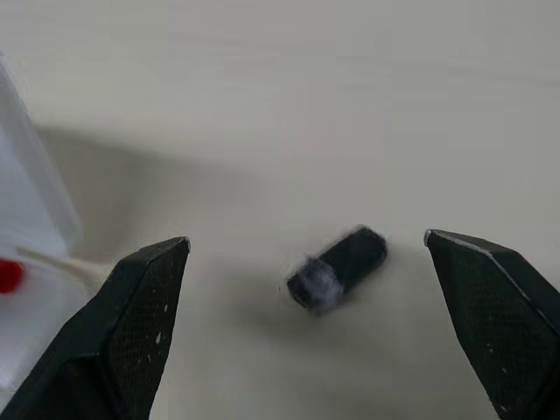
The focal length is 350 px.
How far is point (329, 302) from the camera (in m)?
0.120
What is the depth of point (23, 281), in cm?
14.2
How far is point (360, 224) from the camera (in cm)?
13.9
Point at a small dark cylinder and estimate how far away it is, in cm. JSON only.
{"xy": [337, 268], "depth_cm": 12.2}
